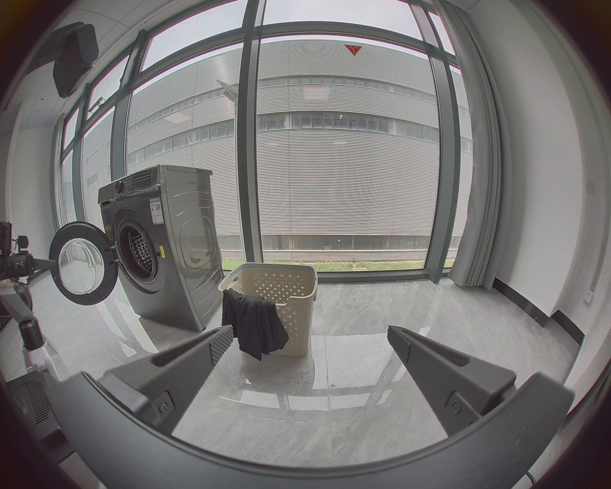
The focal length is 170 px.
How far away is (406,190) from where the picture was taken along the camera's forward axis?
109.1 centimetres

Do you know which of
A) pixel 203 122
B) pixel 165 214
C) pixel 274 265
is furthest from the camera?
pixel 203 122

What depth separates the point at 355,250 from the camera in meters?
1.26

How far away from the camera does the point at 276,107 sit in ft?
2.99

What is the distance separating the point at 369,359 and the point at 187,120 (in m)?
1.97

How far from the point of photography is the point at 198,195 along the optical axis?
75.2 cm

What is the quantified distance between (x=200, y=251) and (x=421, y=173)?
5.148ft

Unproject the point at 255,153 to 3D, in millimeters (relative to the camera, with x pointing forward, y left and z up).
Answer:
(1012, 340, 620)

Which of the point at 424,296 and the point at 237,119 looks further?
the point at 424,296

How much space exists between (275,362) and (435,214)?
4.965ft

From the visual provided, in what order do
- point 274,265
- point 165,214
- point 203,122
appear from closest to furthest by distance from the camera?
point 165,214 < point 274,265 < point 203,122

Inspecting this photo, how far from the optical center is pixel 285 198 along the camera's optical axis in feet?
3.70

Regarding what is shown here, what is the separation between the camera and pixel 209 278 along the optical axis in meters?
0.87

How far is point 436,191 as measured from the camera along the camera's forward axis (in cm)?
107.9

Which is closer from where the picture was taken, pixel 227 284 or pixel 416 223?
pixel 227 284

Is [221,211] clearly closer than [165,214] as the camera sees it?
No

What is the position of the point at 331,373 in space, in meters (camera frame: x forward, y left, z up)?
(0.575, -0.108, -0.537)

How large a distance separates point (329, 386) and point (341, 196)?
1.08 m

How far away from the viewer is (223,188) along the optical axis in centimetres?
111.1

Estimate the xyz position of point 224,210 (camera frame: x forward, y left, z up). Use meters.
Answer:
(1.162, 0.610, 0.253)

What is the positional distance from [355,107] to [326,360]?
1493 mm

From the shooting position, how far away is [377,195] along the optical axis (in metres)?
1.11

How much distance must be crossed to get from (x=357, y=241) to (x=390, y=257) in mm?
334
